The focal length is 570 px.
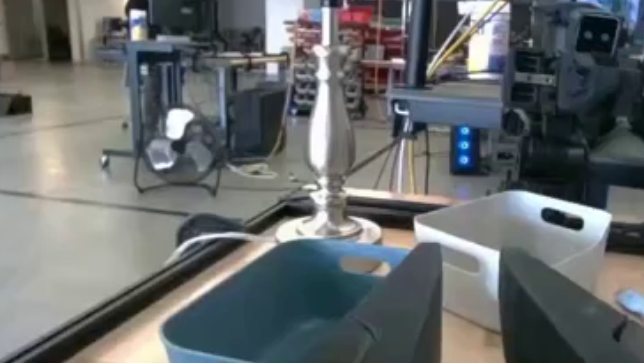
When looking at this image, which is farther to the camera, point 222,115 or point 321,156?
point 222,115

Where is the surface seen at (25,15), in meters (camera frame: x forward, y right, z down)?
(6.314, -2.954, -1.692)

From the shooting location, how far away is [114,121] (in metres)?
5.739

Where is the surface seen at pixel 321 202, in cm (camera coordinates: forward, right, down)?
(70.9, 0.2, 2.6)

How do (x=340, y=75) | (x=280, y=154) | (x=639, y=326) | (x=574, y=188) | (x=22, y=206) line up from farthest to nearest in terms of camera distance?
(x=280, y=154) > (x=22, y=206) > (x=574, y=188) > (x=340, y=75) > (x=639, y=326)

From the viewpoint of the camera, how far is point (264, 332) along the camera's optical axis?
0.495 meters

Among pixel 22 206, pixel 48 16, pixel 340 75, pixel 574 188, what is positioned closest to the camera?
pixel 340 75

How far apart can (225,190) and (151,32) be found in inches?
56.35

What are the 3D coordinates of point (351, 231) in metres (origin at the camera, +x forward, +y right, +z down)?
(0.722, 0.039, 0.062)

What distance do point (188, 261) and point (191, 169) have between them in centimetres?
361.5

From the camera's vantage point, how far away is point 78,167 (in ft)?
14.789

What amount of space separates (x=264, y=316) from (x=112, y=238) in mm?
2963

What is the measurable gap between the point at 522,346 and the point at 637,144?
1019 mm

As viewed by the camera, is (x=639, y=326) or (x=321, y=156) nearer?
(x=639, y=326)

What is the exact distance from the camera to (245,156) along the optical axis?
448.2 centimetres

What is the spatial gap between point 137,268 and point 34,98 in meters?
3.957

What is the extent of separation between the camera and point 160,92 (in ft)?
14.398

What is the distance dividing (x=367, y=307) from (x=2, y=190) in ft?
14.874

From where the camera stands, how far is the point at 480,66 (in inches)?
58.27

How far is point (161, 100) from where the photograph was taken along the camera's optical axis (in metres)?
4.394

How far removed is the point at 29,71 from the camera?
20.949 ft

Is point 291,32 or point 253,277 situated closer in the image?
point 253,277

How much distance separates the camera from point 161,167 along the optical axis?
412.3 cm
